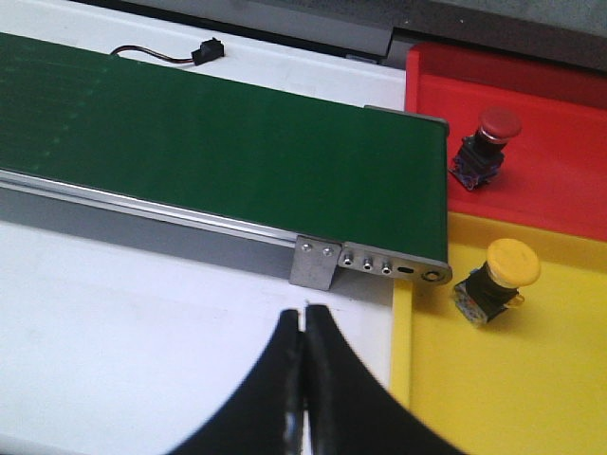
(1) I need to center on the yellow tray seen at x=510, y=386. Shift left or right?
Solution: right
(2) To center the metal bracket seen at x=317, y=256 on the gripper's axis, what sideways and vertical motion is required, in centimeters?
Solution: 0.8 to the right / 7.8 down
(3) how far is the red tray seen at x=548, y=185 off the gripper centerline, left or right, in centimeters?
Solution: 24.8 to the right
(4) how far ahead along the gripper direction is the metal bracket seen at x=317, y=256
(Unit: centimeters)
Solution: 21.6
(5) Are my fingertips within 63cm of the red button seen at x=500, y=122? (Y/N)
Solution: Y
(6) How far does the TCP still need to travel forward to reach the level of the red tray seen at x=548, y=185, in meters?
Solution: 0.365
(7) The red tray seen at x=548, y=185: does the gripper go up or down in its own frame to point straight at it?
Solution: down
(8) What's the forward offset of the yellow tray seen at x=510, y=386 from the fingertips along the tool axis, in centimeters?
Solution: 18.9
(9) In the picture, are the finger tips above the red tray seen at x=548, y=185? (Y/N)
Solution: N
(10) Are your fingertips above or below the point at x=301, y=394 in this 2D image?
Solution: above
